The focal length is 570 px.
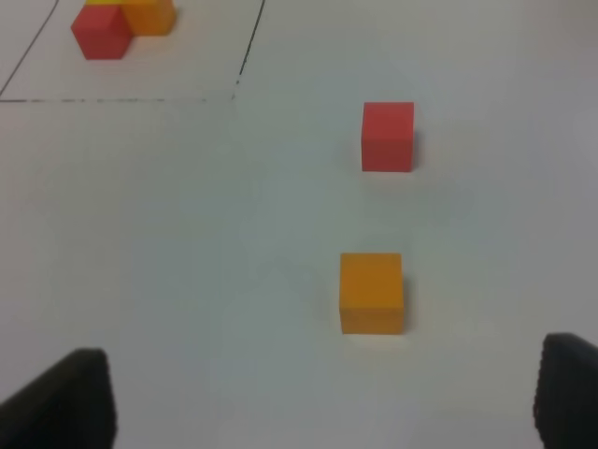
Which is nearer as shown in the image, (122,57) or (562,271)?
(562,271)

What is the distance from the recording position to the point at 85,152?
511mm

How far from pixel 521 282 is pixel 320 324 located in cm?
14.4

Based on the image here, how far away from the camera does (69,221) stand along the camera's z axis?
0.463m

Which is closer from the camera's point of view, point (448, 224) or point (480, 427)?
point (480, 427)

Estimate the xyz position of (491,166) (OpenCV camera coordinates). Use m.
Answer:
(0.156, -0.048, 0.468)

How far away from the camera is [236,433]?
0.349 meters

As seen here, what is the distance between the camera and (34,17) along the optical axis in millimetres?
654

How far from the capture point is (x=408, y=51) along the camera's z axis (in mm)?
568

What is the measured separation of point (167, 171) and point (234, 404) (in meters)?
0.218

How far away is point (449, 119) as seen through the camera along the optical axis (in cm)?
50.6

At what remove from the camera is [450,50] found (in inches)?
22.20

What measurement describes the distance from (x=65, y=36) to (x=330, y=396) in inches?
19.42

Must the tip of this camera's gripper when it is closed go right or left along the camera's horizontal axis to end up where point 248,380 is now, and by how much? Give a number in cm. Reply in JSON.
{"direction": "left", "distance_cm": 3.7}

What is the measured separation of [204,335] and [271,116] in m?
0.224

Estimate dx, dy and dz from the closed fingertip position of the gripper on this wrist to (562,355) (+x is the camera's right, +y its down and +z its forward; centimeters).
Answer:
(4.6, -0.6, -1.4)

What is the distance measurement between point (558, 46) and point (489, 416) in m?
0.382

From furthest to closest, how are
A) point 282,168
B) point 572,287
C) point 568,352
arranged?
point 282,168 → point 572,287 → point 568,352

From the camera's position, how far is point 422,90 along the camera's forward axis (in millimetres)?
532

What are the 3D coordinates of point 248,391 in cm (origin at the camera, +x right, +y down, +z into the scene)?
(-3.4, 10.6, 36.5)

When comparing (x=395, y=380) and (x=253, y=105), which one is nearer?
(x=395, y=380)

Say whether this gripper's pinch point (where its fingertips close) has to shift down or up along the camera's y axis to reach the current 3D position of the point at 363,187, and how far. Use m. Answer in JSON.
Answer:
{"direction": "up", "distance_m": 0.061}

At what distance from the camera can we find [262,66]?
570mm

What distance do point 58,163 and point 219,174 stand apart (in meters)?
0.146

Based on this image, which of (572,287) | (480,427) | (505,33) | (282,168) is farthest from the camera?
(505,33)

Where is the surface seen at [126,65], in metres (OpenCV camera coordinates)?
(-0.178, -0.164, 0.586)

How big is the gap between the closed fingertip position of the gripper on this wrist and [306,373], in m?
0.258
